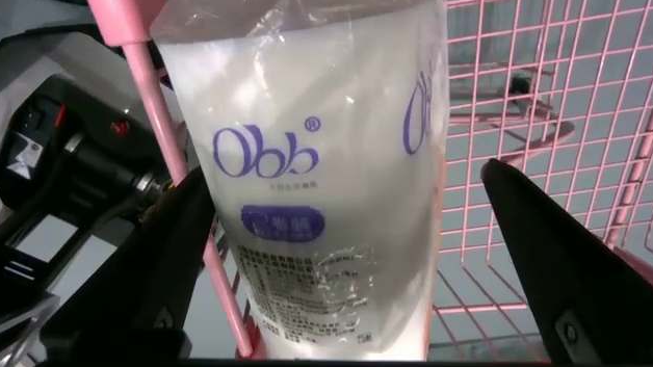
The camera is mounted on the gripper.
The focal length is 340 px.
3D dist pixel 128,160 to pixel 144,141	3.1 in
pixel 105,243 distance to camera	37.2 in
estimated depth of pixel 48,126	26.0 in
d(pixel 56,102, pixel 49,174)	6.4 in
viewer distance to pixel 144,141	25.6 in
